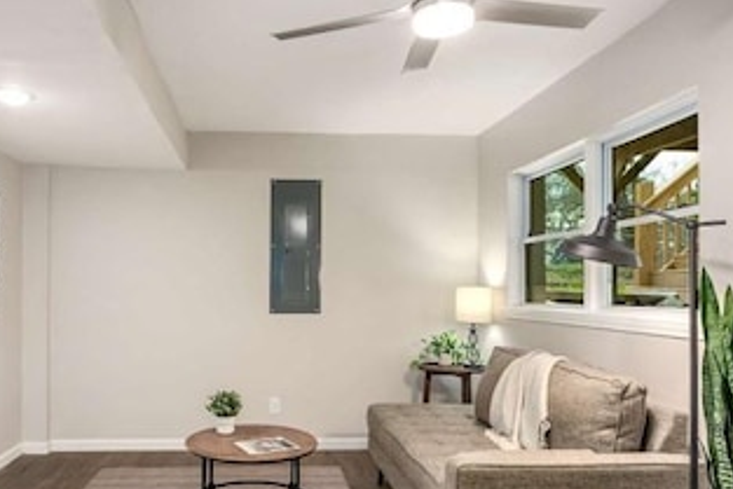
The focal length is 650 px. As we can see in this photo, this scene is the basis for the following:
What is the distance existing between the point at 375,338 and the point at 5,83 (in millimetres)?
3029

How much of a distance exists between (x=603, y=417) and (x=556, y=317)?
4.09 feet

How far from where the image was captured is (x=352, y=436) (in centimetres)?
479

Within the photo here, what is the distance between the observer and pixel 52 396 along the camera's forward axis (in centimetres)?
446

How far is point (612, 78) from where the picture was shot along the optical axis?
10.9 ft

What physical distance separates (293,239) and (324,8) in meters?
2.32

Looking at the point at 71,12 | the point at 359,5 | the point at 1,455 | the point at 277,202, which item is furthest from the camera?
the point at 277,202

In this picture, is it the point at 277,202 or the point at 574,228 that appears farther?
the point at 277,202

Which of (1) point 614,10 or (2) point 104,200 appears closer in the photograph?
(1) point 614,10

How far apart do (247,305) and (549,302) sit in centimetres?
208

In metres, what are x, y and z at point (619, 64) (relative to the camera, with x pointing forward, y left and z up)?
(3.27, -1.14, 0.81)

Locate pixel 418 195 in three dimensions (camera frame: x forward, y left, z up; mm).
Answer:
(5063, -356, 346)

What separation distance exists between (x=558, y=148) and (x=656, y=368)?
142cm

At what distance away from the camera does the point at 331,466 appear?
4237mm

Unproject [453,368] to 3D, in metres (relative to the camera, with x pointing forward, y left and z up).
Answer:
(4.44, -0.56, -0.85)

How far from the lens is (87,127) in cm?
351

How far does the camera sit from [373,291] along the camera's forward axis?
4.92 metres

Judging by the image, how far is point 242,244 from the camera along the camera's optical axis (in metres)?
4.79

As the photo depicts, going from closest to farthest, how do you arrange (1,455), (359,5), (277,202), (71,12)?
(71,12) → (359,5) → (1,455) → (277,202)

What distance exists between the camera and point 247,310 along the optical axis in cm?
475

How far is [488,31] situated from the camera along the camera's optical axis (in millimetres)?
3152

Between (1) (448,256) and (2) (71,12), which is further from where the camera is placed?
(1) (448,256)

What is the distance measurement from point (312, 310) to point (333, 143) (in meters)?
1.25
